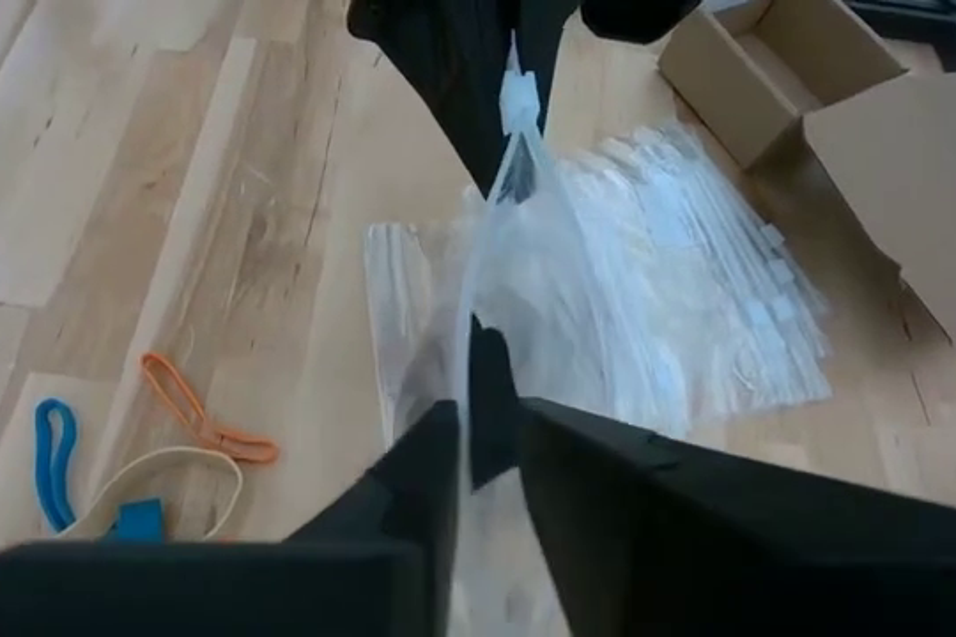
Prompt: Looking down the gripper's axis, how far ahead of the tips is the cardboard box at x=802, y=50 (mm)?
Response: Something like 355mm.

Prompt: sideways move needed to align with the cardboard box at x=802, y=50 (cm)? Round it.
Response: That's 25cm to the right.

